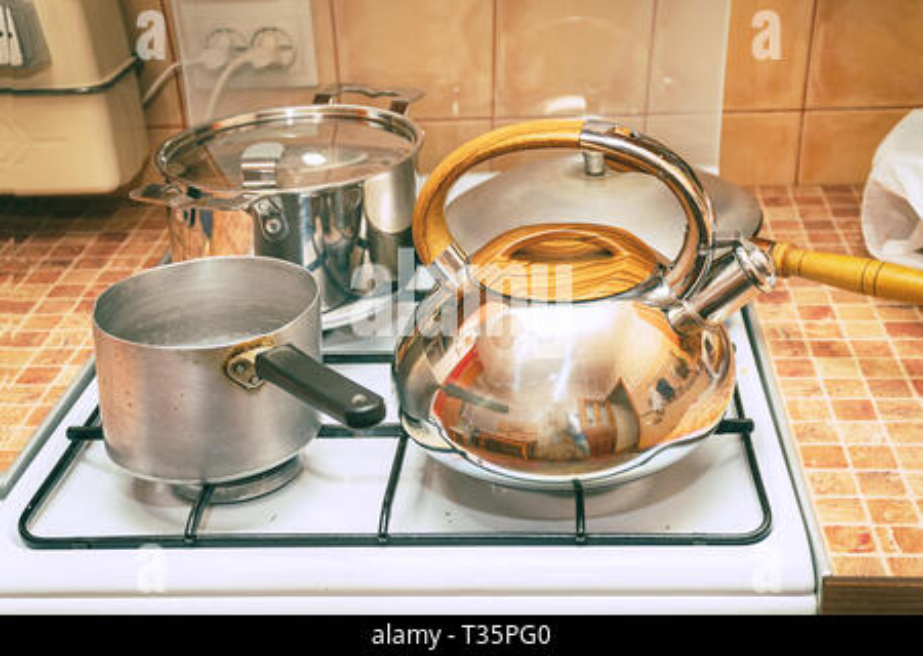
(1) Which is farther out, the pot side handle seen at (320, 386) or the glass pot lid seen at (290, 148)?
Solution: the glass pot lid
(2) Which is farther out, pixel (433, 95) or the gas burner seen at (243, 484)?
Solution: pixel (433, 95)
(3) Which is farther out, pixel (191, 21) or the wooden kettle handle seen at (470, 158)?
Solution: pixel (191, 21)
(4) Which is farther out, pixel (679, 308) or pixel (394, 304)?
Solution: pixel (394, 304)
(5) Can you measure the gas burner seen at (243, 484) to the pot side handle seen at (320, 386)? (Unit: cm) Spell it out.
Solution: sixteen centimetres
